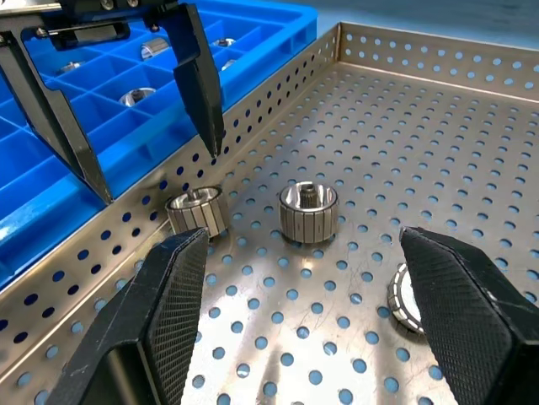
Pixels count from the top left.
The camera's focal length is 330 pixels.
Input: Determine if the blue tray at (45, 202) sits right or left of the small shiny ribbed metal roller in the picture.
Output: left
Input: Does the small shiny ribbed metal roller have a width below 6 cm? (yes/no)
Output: yes
